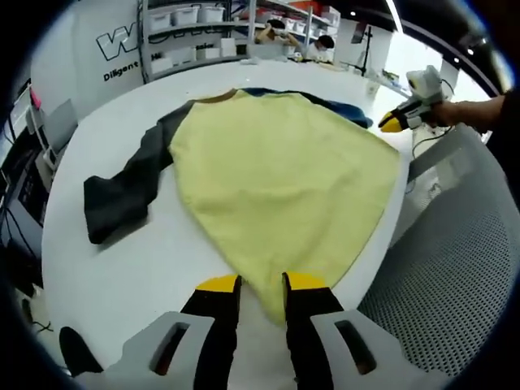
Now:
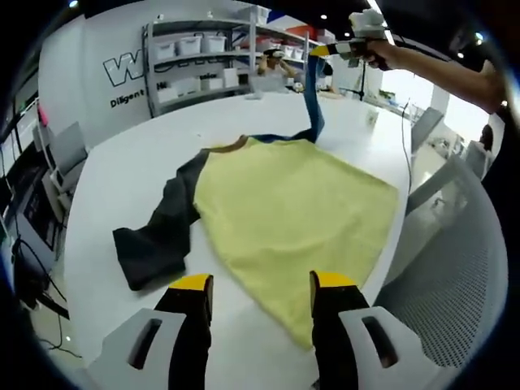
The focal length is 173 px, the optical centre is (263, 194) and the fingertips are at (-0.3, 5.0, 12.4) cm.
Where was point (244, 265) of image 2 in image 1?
[212, 209]
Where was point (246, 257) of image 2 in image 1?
[215, 201]
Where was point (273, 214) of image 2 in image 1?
[254, 158]
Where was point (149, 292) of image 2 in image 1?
[109, 246]
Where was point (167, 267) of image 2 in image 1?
[129, 213]
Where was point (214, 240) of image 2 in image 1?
[181, 182]
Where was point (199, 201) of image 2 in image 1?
[175, 146]
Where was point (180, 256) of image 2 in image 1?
[144, 201]
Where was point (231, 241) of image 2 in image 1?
[202, 184]
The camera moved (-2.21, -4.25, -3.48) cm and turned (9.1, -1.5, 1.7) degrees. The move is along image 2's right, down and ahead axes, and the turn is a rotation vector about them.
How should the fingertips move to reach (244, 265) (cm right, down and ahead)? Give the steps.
Match in image 1: (212, 209)
Lens distortion: small
Without the rotation = (212, 209) rotated by (-9.1, 1.5, -1.7) degrees = (216, 239)
Disparity in x = 216 - 244 = -28 px
Pixels from centre = 216 - 263 = -47 px
Depth = (focal length * move right - pixels from centre * move ahead) / disparity = (173 * (-2.21) - (-47) * (-3.48)) / (-28) = (-382.33 - 163.56) / (-28) = -545.89 / (-28) = 19.5 cm
Right of the camera ~ -2.2 cm
Down from the camera ~ 8.5 cm
Offset = (right, down, depth) - fingertips = (-2.2, 8.5, 19.5) - (-0.3, 5.0, 12.4) = (-1.9, 3.5, 7.1) cm
Is that point where the fingertips would close? no
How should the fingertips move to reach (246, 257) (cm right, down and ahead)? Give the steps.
Match in image 1: (215, 201)
Lens distortion: too large to triangulate
Depth by eye ~ 20.0 cm
Right of the camera ~ -2.0 cm
Down from the camera ~ 7.7 cm
Offset = (right, down, depth) - fingertips = (-2.0, 7.7, 20.0) - (-0.3, 5.0, 12.4) = (-1.7, 2.7, 7.6) cm
Is that point where the fingertips would close? no
